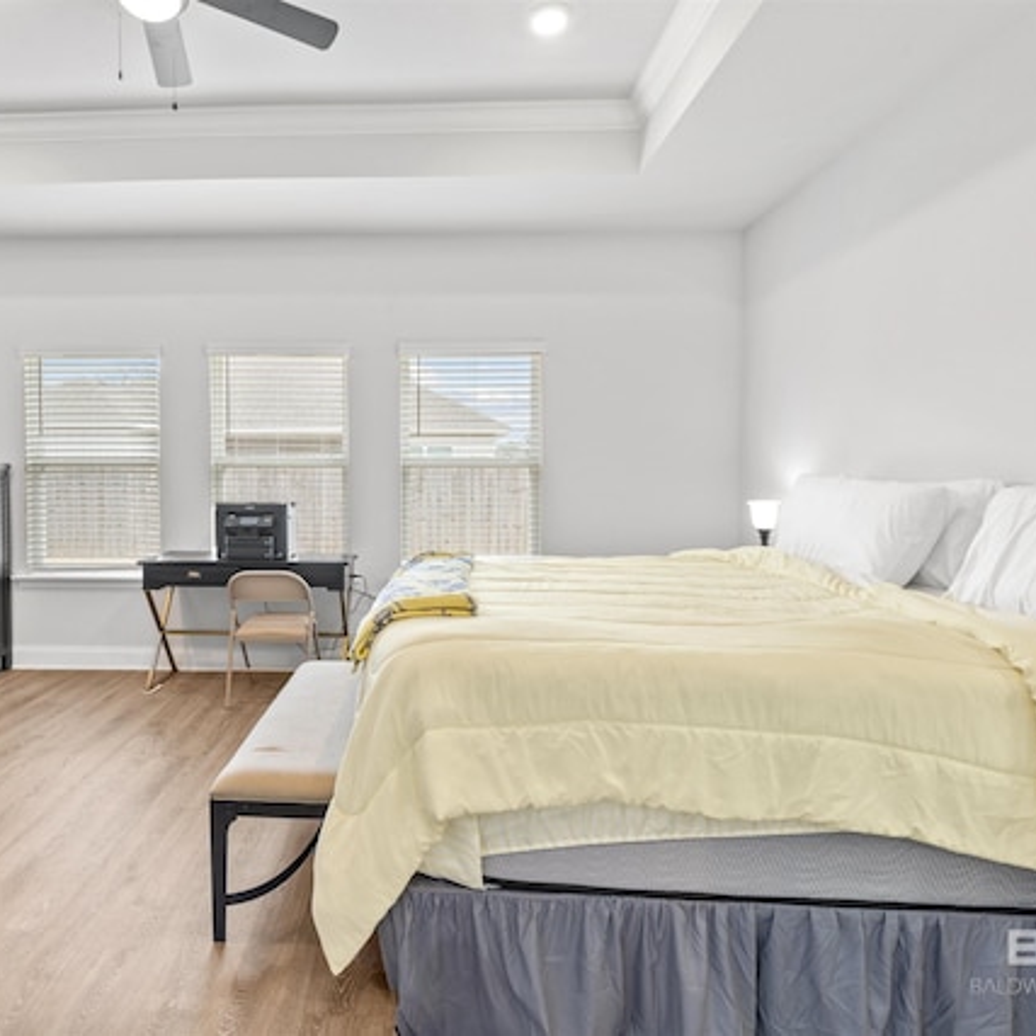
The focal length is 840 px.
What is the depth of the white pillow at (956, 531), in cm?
268.6
